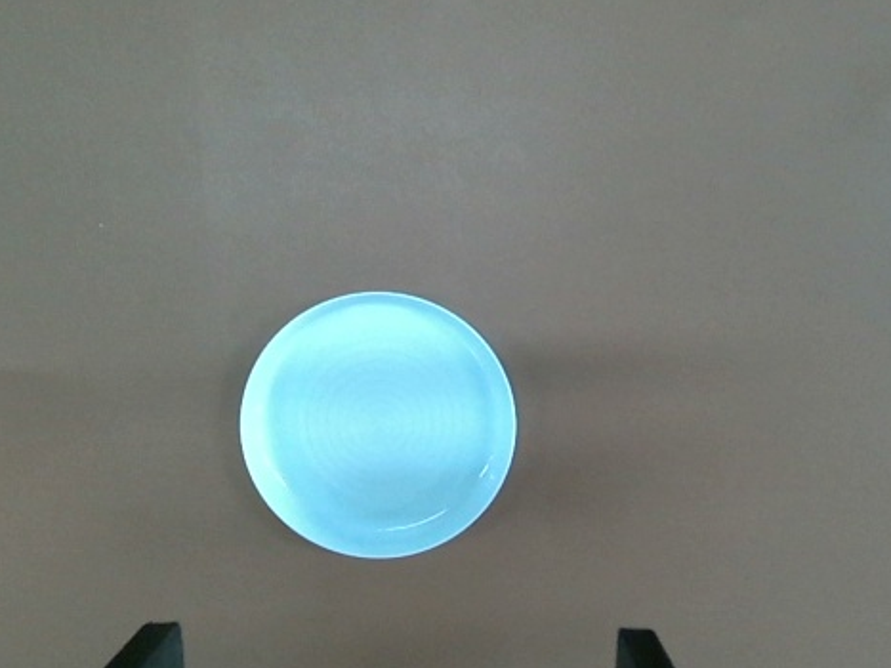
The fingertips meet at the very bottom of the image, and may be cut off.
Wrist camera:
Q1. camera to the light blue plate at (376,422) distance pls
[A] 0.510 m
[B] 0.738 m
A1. A

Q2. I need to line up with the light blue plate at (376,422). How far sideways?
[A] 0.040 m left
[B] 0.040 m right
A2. A

